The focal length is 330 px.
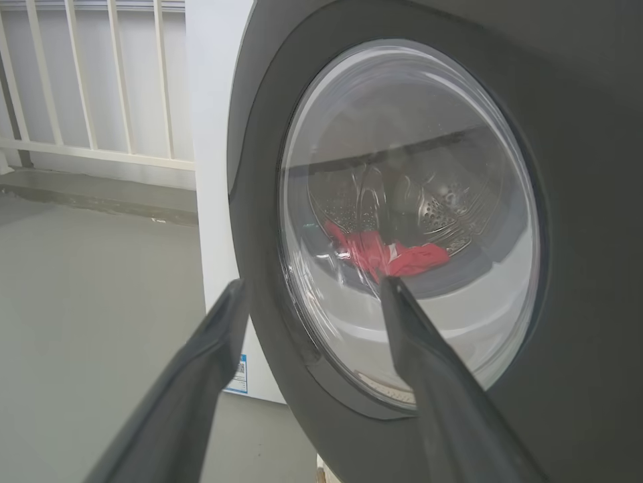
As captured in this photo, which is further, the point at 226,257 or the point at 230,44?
the point at 226,257

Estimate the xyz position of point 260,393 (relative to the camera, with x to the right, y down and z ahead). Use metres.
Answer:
(-0.123, 0.308, 0.637)

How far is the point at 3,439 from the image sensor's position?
1.737 ft

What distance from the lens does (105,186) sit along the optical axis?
55.17 inches

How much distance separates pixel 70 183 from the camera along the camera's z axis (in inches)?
54.55

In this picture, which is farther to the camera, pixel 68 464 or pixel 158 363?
pixel 158 363

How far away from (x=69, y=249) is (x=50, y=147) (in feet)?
1.661

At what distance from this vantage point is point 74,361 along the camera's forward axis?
2.314 ft

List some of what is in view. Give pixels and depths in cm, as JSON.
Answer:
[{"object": "white railing", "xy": [87, 80], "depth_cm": 123.6}]

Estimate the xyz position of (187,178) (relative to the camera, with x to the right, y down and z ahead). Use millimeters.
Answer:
(-571, -268, 1391)

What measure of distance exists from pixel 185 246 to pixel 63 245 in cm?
44.7

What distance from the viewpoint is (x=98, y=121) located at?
129.3 centimetres

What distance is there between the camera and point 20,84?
4.188ft

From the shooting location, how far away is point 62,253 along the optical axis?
112.5 cm

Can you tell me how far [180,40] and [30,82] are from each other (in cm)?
69.7

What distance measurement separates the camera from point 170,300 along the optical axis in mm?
942

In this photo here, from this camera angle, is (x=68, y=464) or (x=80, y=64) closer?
(x=68, y=464)

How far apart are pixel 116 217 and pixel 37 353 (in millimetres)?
828
